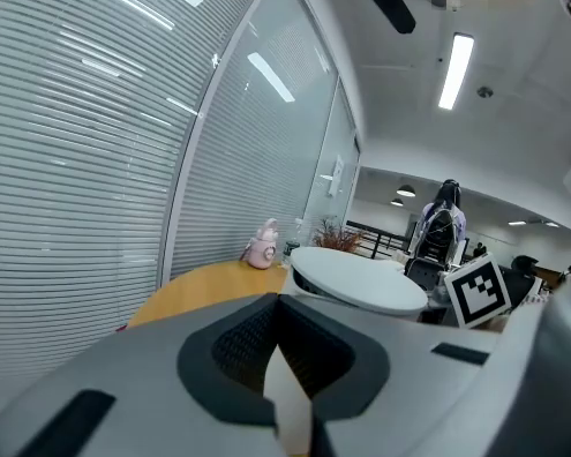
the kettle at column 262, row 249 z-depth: 26.3 inches
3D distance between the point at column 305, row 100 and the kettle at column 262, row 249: 38.4 inches
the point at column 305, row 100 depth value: 37.7 inches
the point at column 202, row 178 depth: 23.1 inches
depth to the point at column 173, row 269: 24.0 inches
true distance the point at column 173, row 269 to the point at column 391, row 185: 202.5 inches
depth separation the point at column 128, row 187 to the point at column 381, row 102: 85.6 inches
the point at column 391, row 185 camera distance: 168.8 inches
